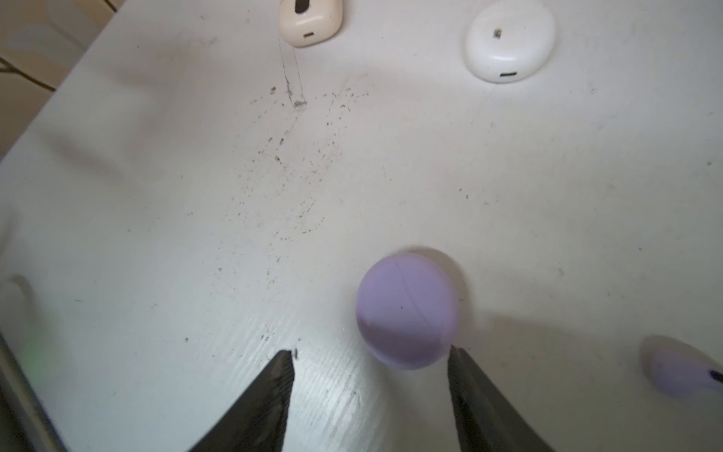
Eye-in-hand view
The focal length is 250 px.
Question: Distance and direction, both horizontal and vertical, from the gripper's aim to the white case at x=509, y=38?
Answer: right 0.081 m / up 0.111 m

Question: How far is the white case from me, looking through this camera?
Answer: approx. 0.148 m

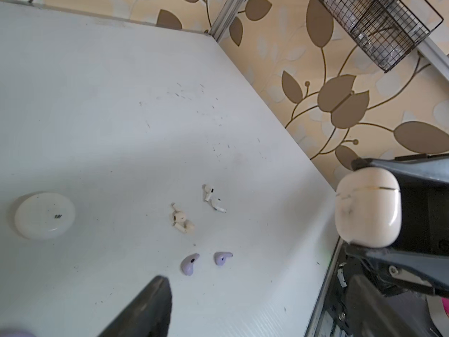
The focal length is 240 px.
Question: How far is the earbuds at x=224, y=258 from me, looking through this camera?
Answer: approx. 0.364 m

